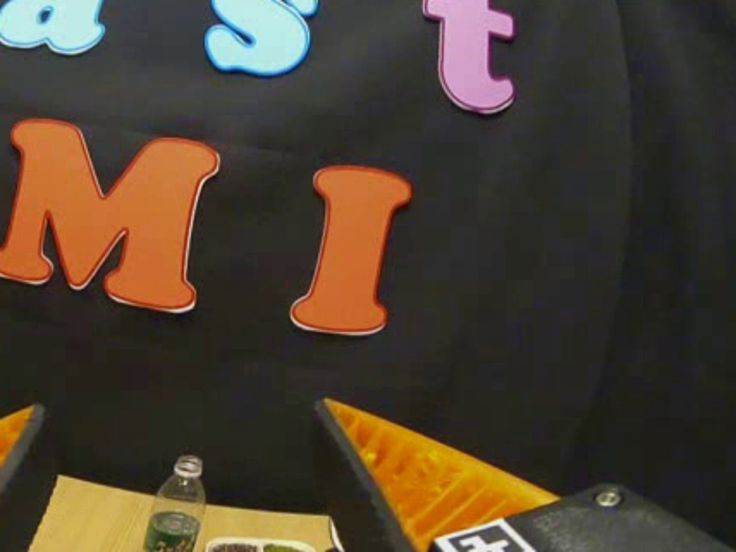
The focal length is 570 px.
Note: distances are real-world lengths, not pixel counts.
### What is the distance between the spot at pixel x=97, y=49 and the spot at pixel x=294, y=36, measured point to point? Answer in a sentence.
The distance separating the spot at pixel x=97, y=49 and the spot at pixel x=294, y=36 is roughly 0.301 metres.

### Please report the distance between the lens and the spot at pixel x=97, y=49. Answer in a sentence.
The distance from the camera to the spot at pixel x=97, y=49 is 0.707 metres.

### At what distance from the camera does the spot at pixel x=384, y=263 appear? Answer in a sentence.
Looking through the camera, the spot at pixel x=384, y=263 is about 0.838 metres away.

### What depth does the camera see the spot at pixel x=294, y=36 at? Answer in a sentence.
The spot at pixel x=294, y=36 appears at a camera distance of 0.767 metres.

### Depth ordering question: the spot at pixel x=539, y=260 in front of the spot at pixel x=291, y=31 relative to the camera?
no

